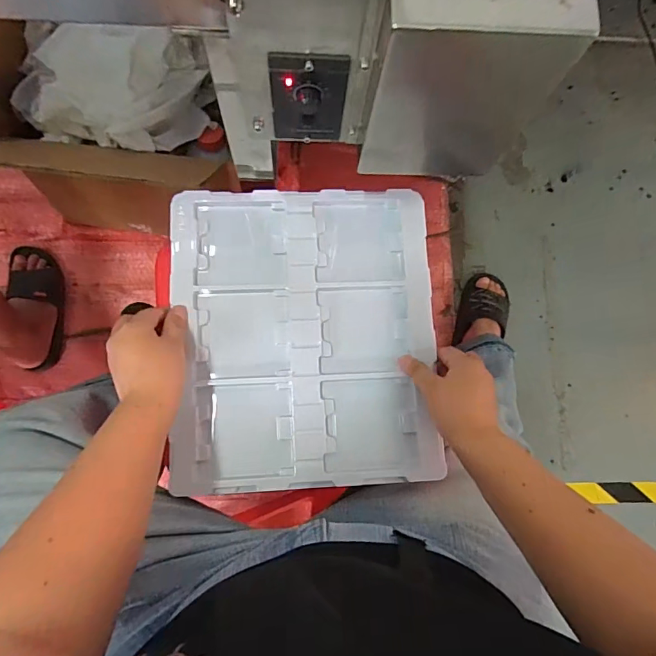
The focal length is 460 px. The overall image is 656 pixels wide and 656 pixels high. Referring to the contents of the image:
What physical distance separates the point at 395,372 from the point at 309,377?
91 millimetres

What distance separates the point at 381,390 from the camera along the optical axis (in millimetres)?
485

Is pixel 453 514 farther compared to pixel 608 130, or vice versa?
pixel 608 130

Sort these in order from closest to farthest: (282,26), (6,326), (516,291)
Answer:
(282,26) → (6,326) → (516,291)

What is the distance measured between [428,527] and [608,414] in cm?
82.6

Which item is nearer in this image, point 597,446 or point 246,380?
point 246,380

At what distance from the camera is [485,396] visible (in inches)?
16.44

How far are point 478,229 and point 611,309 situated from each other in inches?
14.18

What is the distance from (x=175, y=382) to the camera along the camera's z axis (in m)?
0.39

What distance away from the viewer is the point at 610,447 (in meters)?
1.04

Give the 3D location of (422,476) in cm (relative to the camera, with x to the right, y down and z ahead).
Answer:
(9.7, 15.3, 46.7)

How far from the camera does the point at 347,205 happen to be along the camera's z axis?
51.7 centimetres

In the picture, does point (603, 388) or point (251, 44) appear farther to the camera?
point (603, 388)

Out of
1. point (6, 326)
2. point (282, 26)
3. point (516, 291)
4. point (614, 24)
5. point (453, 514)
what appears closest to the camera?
point (282, 26)

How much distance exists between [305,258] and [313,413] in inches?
6.56

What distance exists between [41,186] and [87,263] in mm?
187

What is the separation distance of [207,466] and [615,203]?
3.719 feet

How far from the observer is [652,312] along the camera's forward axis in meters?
1.06

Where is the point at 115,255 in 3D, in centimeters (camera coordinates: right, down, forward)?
(-44.6, -15.3, 95.6)

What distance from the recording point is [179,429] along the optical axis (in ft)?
1.49

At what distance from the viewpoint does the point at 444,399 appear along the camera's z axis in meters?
0.42

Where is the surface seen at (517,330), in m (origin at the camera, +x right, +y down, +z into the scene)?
(0.430, 0.007, 1.033)

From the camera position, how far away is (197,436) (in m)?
0.46
